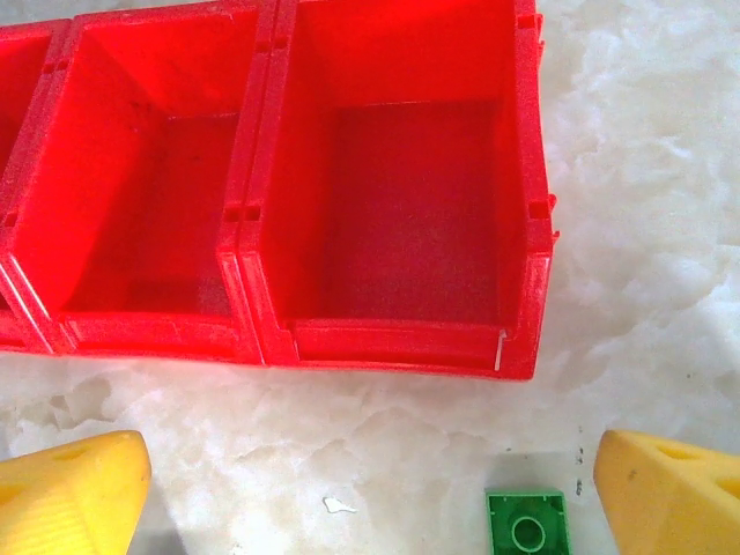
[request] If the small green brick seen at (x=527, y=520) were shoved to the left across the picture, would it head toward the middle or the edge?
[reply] the middle
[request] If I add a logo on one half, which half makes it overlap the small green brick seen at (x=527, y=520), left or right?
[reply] right
